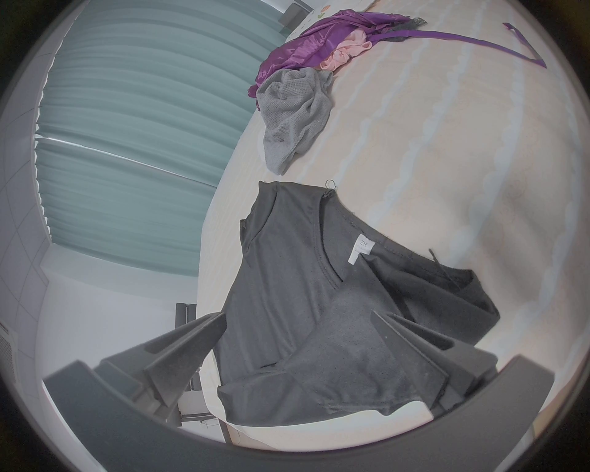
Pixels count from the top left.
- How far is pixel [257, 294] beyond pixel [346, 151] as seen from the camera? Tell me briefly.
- Looks like 91 mm.
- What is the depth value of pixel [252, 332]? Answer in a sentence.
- The depth is 270 mm.
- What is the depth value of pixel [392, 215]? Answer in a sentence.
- Its depth is about 136 mm.
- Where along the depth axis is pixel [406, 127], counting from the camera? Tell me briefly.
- Maybe 131 mm.
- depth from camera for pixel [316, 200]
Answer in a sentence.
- The camera is 206 mm from pixel [316, 200].
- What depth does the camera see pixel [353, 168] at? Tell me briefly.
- 182 mm or so.
